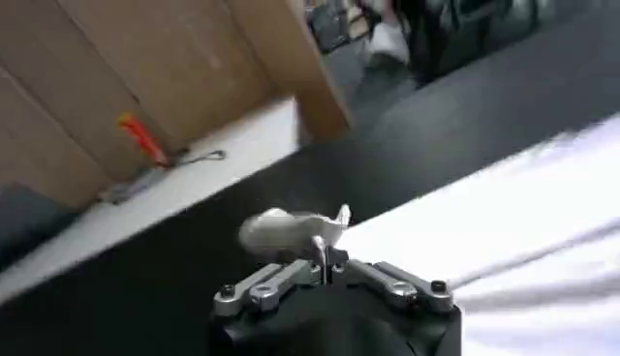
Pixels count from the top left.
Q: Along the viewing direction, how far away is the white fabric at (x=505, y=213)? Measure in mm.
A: 279 mm.
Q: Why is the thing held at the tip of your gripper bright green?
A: It isn't green; it's whitish.
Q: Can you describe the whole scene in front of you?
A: The view is tilted and blurred, with my gripper at the bottom holding something pale and soft-looking over a dark surface. A bright white area fills the right side, and a white ledge with an orange-red item on it runs along a brown panel at the upper left. The background at the top is dark and cluttered.
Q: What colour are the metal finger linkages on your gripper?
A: They are silver-grey.
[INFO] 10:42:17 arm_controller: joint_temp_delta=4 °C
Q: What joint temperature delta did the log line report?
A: 4 °C
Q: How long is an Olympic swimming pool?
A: 50 metres
